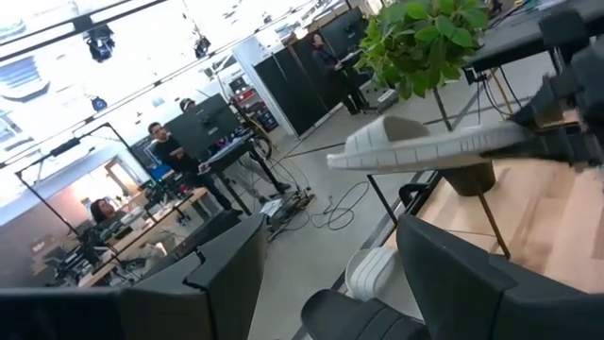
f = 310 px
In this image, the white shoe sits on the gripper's right.
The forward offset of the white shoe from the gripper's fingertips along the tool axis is 23.5 cm.
